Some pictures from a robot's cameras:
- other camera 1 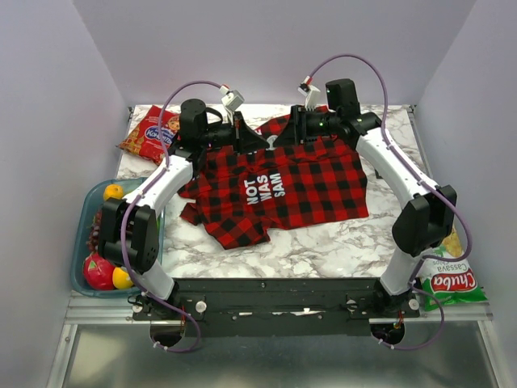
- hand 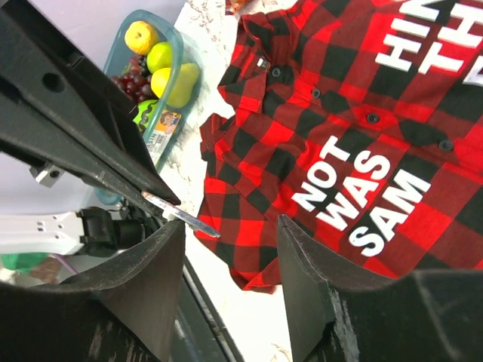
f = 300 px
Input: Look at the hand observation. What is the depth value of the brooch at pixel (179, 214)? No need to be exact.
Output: 15cm
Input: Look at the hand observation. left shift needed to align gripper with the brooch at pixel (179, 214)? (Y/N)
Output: Y
